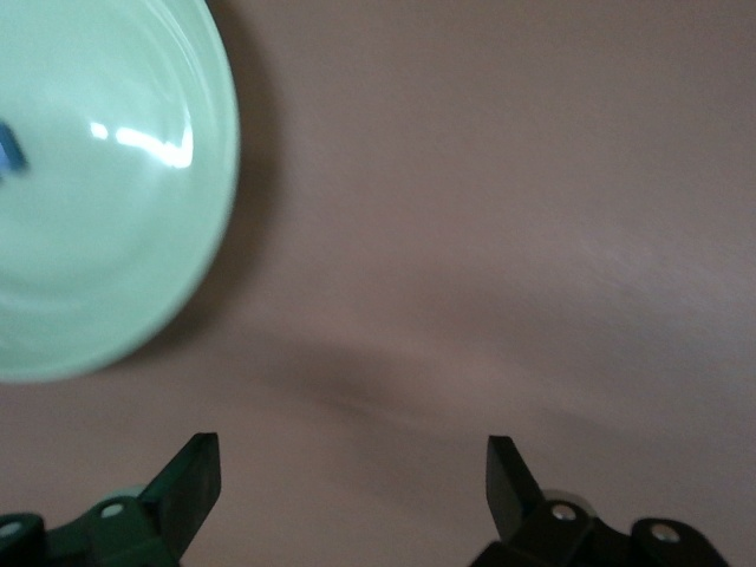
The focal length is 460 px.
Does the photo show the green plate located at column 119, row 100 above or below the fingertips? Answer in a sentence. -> The green plate located at column 119, row 100 appears above the fingertips in the photo.
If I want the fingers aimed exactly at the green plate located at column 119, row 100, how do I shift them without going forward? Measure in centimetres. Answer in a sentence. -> Move 10.2 cm left and 14.0 cm up.
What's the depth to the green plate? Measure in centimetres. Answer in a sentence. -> I'd estimate 19.5 cm.
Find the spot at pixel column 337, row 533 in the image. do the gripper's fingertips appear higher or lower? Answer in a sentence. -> The gripper's fingertips are higher in the image.
